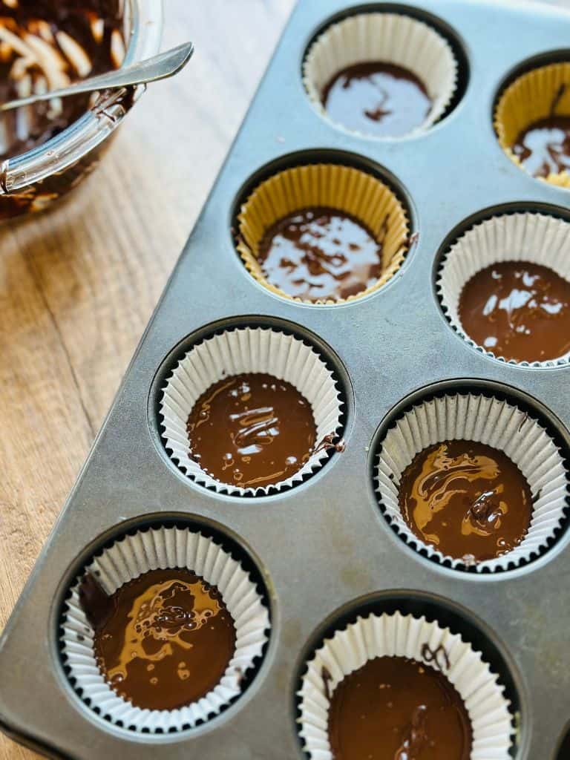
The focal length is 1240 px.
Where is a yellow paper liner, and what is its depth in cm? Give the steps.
Pixel: (330, 195)
Endpoints: (240, 214), (407, 218)
Span in pixels = √((407 − 240)² + (218 − 214)²) = 167 px
Actual span ≈ 6.6 cm
Distance = focal length × actual span / span in pixels = 1240 × 6.6 / 167 = 49.0 cm
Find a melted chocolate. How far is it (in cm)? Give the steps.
Pixel: (162, 639)
Endpoints: (95, 636), (234, 640)
Span in pixels = √((234 − 95)² + (640 − 636)²) = 139 px
Actual span ≈ 4.7 cm
Distance = focal length × actual span / span in pixels = 1240 × 4.7 / 139 = 41.9 cm
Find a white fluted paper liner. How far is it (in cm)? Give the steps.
Pixel: (139, 564)
Endpoints: (95, 706), (224, 550)
Span in pixels = √((224 − 95)² + (706 − 550)²) = 202 px
Actual span ≈ 6.7 cm
Distance = focal length × actual span / span in pixels = 1240 × 6.7 / 202 = 41.1 cm
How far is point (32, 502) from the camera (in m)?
0.456
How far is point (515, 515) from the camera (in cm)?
43.5
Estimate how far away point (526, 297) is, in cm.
48.1
